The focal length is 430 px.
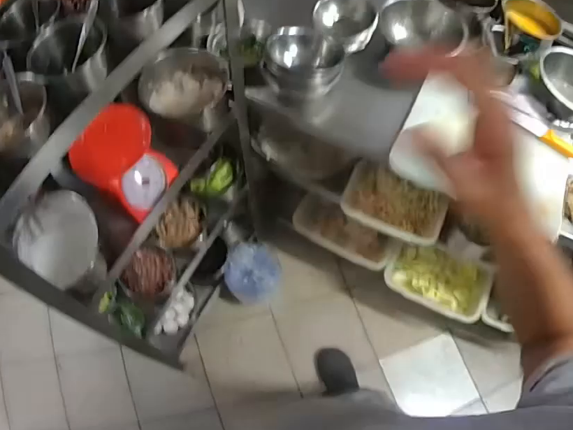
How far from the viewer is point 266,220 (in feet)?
5.428

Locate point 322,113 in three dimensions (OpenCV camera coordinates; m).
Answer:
(0.081, -0.234, 0.972)

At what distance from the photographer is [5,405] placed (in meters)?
1.352

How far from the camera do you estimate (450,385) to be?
1.430 meters

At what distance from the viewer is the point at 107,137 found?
0.753 m

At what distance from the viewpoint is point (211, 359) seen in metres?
1.495

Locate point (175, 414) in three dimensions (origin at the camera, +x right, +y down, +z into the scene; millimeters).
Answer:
(-412, 724, 1392)

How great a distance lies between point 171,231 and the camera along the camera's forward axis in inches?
43.86

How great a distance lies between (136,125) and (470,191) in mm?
652

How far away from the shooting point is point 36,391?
1.403 metres

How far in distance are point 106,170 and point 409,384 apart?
126.5 centimetres

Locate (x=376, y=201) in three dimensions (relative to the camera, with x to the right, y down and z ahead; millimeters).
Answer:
(232, -34, 1093)

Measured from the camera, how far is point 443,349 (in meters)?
1.492

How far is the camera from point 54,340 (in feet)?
4.993
